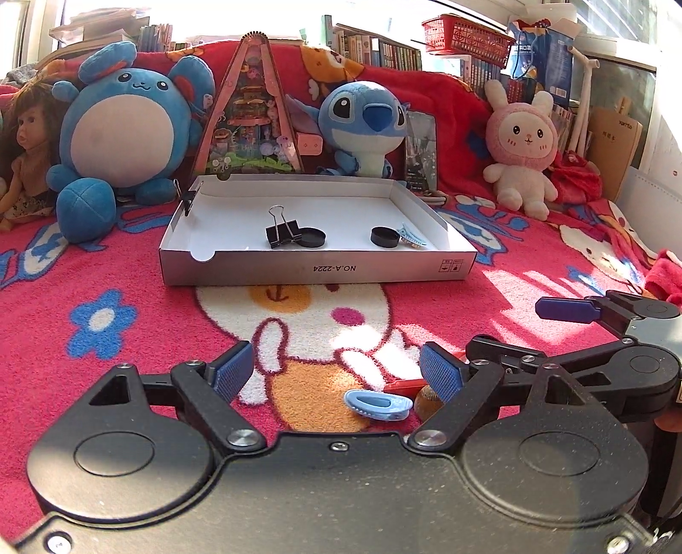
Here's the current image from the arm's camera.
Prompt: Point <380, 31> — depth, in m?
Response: I'd say 0.545 metres.

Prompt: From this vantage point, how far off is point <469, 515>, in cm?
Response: 3.7 centimetres or so.

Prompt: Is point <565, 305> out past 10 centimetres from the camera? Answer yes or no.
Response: yes

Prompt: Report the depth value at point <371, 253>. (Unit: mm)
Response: I'd estimate 276 millimetres.

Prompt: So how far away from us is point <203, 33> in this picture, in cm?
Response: Maybe 54.5 centimetres.

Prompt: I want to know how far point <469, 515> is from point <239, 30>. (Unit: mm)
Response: Somewhere around 841 millimetres.

